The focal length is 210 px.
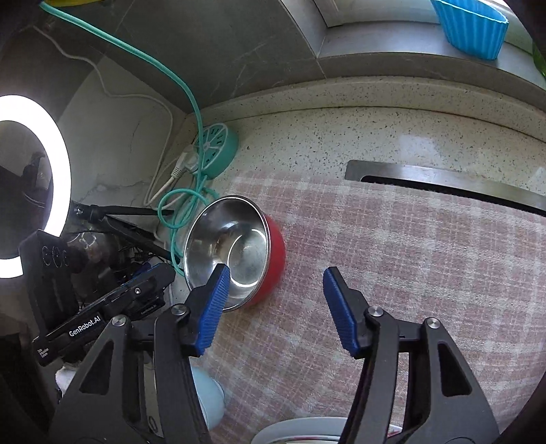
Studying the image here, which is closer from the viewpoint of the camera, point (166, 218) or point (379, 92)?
point (379, 92)

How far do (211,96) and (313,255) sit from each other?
0.364 metres

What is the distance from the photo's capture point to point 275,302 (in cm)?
20.6

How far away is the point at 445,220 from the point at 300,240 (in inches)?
5.82

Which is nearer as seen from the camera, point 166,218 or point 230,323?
point 230,323

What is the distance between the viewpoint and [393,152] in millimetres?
220

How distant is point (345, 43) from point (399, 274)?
28.9 centimetres

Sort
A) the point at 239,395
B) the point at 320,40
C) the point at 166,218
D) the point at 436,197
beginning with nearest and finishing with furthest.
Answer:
1. the point at 436,197
2. the point at 239,395
3. the point at 320,40
4. the point at 166,218

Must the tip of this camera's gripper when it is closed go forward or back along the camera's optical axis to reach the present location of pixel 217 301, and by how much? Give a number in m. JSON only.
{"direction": "back", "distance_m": 0.035}

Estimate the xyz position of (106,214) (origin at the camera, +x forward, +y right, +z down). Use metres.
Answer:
(0.275, -0.283, -0.002)

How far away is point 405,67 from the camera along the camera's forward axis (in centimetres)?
17.1

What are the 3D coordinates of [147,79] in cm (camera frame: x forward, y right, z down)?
(32.5, -27.5, -29.8)

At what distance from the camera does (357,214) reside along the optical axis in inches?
7.60

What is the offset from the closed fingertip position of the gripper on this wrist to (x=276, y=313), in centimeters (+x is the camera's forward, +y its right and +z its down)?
(7.2, 0.1, 6.4)

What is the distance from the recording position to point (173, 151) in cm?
43.7

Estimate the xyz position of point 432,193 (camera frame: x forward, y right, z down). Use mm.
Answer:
(162, 154, -22)

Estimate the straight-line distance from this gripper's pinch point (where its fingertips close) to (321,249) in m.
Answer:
0.084

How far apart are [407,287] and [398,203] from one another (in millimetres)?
78

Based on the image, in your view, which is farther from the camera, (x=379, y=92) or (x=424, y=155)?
(x=379, y=92)

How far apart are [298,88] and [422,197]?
0.230 m

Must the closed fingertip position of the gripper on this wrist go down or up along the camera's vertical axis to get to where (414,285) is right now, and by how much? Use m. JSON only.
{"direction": "down", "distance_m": 0.022}

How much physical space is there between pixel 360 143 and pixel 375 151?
0.079 ft

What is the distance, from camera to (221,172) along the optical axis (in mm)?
368

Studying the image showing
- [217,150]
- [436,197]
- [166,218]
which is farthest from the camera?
[166,218]

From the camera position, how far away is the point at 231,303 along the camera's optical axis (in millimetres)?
179

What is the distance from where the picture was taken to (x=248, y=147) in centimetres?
35.5

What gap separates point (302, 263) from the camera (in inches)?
8.07
